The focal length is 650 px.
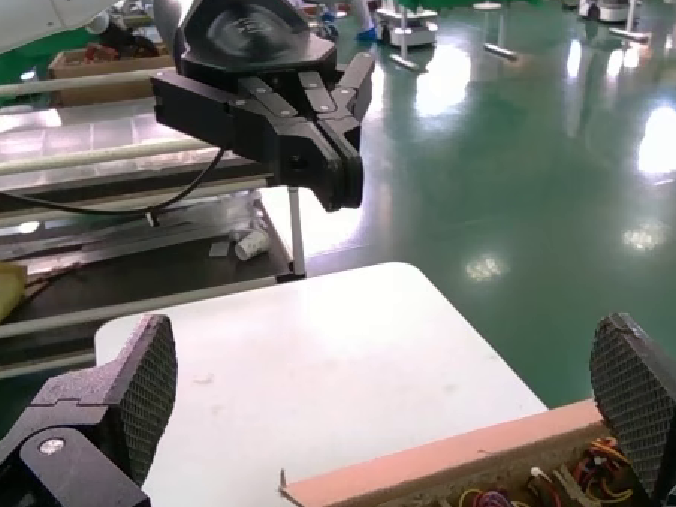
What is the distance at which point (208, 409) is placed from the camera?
906 millimetres

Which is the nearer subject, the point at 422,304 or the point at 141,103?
the point at 422,304

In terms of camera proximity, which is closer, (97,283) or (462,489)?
(462,489)

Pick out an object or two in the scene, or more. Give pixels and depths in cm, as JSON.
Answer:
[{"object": "white table", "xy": [298, 367], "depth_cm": 98.5}]

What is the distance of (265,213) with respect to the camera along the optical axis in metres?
2.14

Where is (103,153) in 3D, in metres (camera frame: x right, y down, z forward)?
(-0.510, -0.217, 1.438)

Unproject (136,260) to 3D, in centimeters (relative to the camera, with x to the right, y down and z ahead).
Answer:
(-58.2, 2.3, 189.2)

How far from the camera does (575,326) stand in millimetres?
2308

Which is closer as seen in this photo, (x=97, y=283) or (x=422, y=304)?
(x=422, y=304)

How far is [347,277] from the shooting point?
1.22 meters

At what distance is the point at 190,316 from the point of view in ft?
3.64

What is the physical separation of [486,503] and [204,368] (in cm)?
63.8

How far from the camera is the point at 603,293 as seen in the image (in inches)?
98.07

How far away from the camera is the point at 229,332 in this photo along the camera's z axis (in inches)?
42.01

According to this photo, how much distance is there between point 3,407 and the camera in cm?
203.1

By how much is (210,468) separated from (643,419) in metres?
0.75

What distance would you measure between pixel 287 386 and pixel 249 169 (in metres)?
0.69

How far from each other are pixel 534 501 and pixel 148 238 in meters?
1.73
